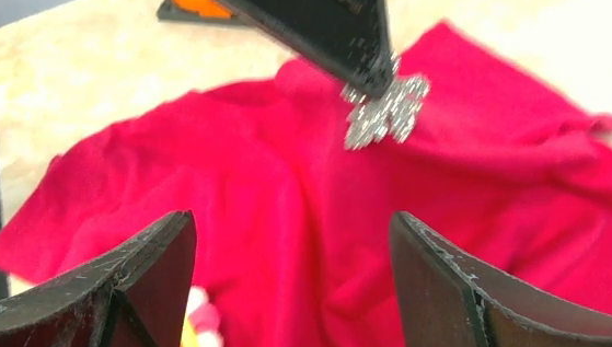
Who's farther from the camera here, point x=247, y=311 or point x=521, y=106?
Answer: Point x=521, y=106.
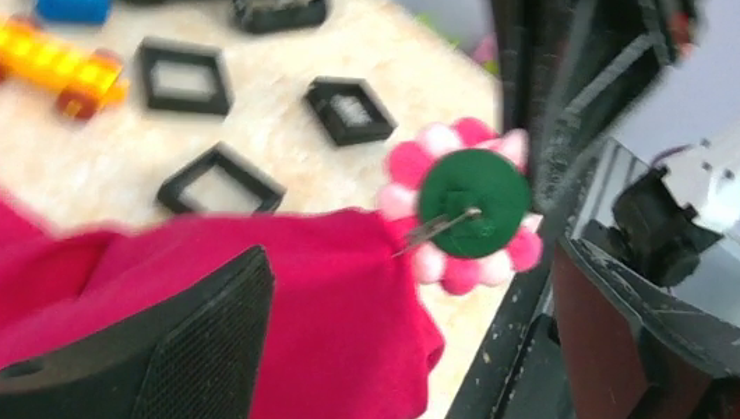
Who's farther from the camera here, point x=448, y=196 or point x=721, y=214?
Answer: Point x=721, y=214.
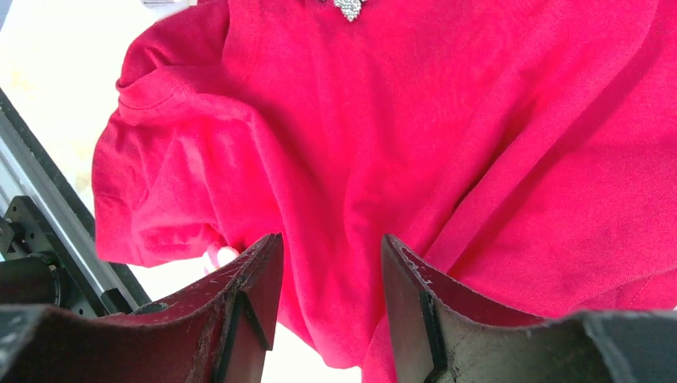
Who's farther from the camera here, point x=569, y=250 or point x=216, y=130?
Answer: Point x=216, y=130.
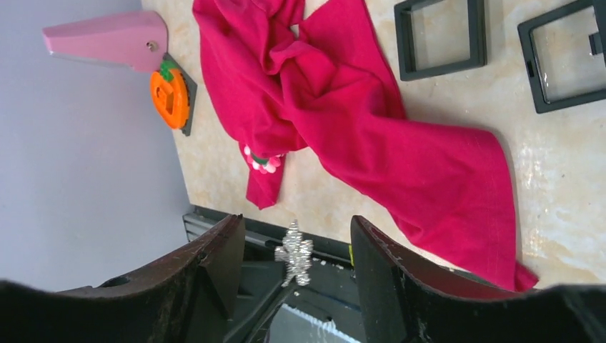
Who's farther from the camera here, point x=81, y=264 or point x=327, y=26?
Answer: Point x=81, y=264.
